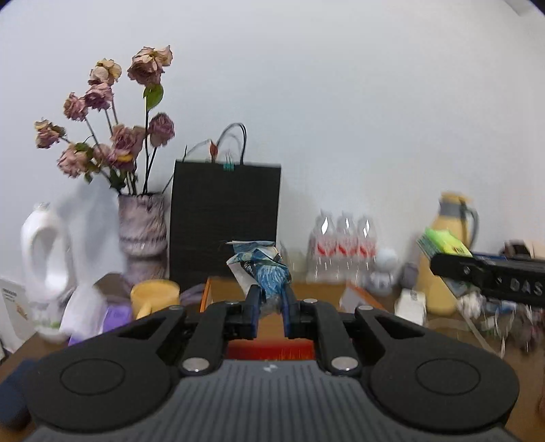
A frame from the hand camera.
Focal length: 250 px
What's the straight distance from the surface at (93, 112) over to the surface at (475, 209) (cm)? Just the number.
=> 136.0
What's the straight distance from the surface at (471, 120) over to the surface at (94, 45) (cm)? Just the number.
=> 137.2
What's the straight distance from the surface at (275, 88) over to the surface at (273, 193) (cm)? Just the number.
=> 30.8
Give the depth of the surface at (275, 88) relative to the camera. (Unit: cm) Just the number.
=> 61.8
Which would the camera see as farther away: the surface at (471, 120) or the surface at (93, 112)?
=> surface at (471, 120)
When you look at this picture and think about how far things are from the camera, which would you say is nearer, the surface at (475, 209) or the surface at (273, 193)?
=> surface at (273, 193)
Is the surface at (94, 45) less than 120 cm out from the lens? Return a boolean.
=> true
What distance separates the surface at (348, 22) from the camera (cm)? Just the number.
=> 58.7
